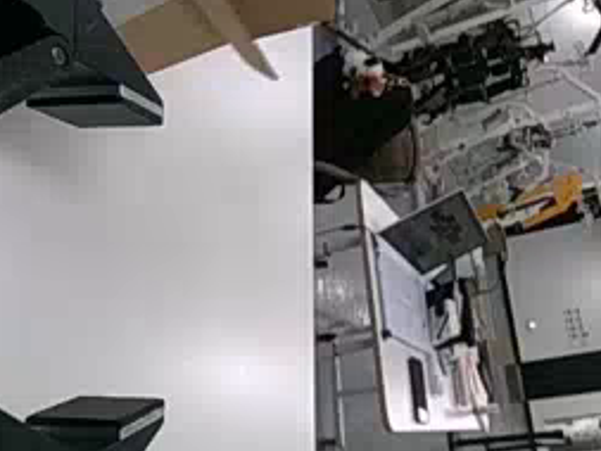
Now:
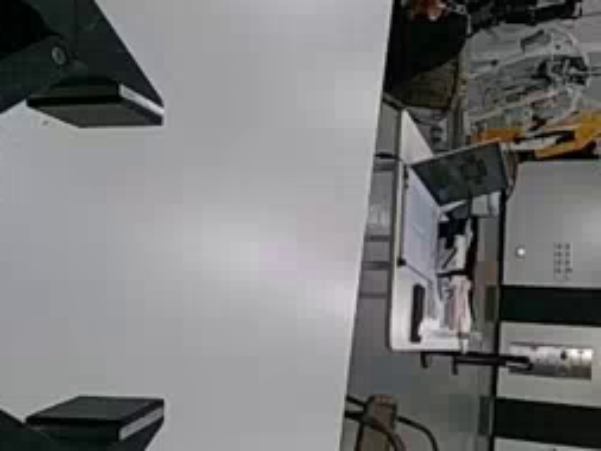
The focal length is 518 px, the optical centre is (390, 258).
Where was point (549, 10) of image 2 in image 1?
[499, 85]
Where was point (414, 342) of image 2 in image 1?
[419, 423]
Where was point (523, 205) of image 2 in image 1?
[524, 280]
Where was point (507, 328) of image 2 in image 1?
[536, 407]
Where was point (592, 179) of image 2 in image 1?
[583, 239]
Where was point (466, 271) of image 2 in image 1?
[465, 337]
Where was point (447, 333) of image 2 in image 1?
[461, 411]
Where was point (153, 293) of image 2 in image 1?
out of view
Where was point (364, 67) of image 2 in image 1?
[286, 115]
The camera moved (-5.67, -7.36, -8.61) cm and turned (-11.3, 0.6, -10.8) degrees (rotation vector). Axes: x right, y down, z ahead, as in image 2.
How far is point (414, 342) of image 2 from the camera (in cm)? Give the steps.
Match in image 1: (419, 423)
Lens distortion: small
Corrected for the turn = (419, 423) rotated by (11.3, -0.6, 10.8) degrees = (392, 318)
Parallax in y = 318 - 342 = -24 px
Pixels from centre = 318 - 258 = 60 px
Depth = (focal length * move down - pixels from centre * move ahead) / parallax = (518 * (-7.36) - 60 * (-8.61)) / (-24) = (-3812.48 - (-516.6)) / (-24) = -3295.88 / (-24) = 137.3 cm
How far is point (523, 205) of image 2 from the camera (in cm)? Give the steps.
Match in image 1: (524, 280)
Lens distortion: small
Corrected for the turn = (524, 280) rotated by (11.3, -0.6, 10.8) degrees = (522, 202)
Parallax in y = 202 - 205 = -3 px, too small to triangulate
Depth ~ 818.0 cm
